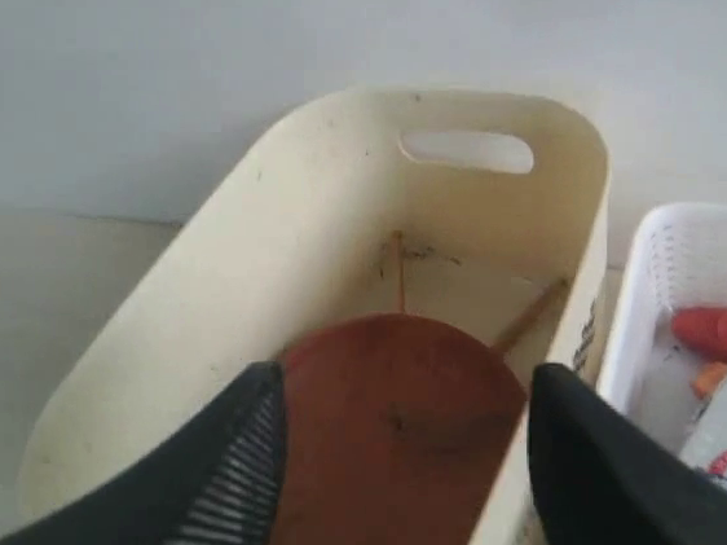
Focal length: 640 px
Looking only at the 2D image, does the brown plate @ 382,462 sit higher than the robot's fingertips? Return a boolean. false
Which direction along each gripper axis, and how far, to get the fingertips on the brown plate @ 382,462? left by 9 mm, down by 137 mm, forward by 146 mm
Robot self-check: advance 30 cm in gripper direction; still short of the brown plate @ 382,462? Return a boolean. false
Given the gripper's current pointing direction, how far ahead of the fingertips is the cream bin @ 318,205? 235 mm
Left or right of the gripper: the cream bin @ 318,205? left
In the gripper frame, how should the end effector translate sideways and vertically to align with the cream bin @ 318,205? left by 45 mm, down by 38 mm
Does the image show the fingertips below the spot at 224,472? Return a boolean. false
